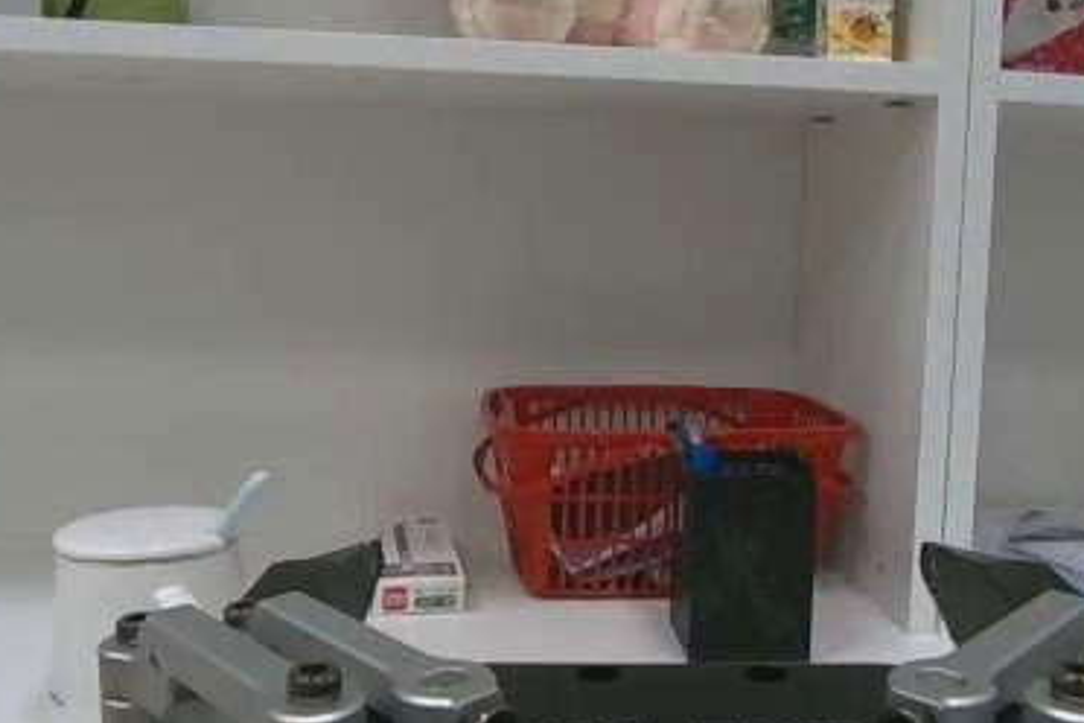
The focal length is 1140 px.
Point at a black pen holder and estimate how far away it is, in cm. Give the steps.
Position in the image: (744, 552)
Edges: (676, 551), (813, 558)
Span in pixels = sqrt((813 - 676)**2 + (558 - 551)**2) = 137 px
Physical span ~ 7.6 cm
Depth = focal length * physical span / span in pixels = 1140 * 7.6 / 137 = 63.2 cm
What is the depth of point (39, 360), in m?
0.826
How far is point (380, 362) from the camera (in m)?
0.863
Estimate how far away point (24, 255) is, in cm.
81.8
